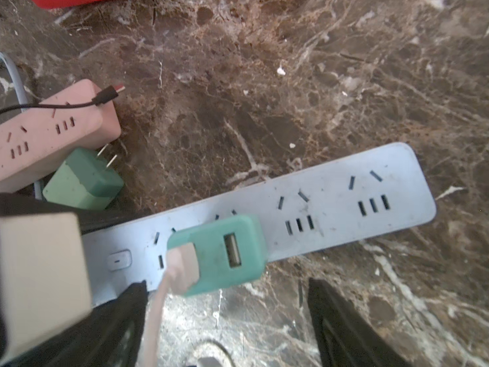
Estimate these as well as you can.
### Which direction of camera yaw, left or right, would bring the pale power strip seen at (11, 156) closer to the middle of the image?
Left.

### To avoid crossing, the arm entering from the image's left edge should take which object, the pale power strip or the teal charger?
The pale power strip.

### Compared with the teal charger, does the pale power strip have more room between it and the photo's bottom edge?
Yes.

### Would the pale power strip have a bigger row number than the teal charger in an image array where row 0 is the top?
No.

